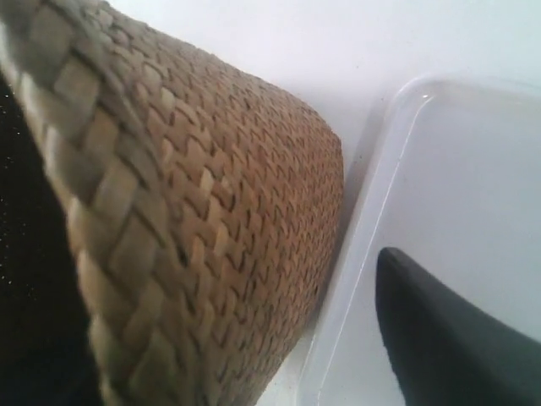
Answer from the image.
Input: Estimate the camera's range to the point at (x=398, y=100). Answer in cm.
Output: Somewhere near 27.3 cm.
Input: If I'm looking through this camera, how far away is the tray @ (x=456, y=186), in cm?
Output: Approximately 25.9 cm.
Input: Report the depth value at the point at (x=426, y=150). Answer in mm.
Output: That's 266 mm.
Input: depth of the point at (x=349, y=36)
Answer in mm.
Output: Estimated at 287 mm.
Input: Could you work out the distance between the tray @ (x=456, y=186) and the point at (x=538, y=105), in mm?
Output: That's roughly 64 mm.
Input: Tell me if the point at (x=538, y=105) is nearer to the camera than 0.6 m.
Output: Yep
